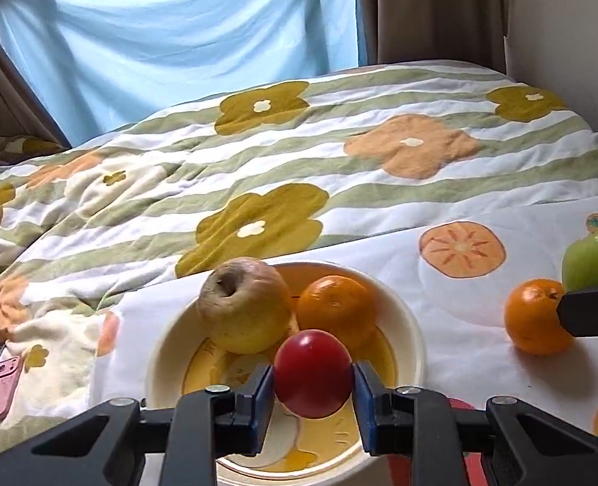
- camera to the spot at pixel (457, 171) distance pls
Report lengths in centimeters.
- 83 cm.
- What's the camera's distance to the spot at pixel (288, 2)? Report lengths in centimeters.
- 141 cm.
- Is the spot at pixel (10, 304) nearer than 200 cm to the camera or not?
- Yes.
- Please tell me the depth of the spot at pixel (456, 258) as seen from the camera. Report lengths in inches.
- 15 in.
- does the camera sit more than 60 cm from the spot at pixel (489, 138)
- Yes.
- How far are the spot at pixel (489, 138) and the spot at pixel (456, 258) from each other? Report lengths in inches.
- 25 in.
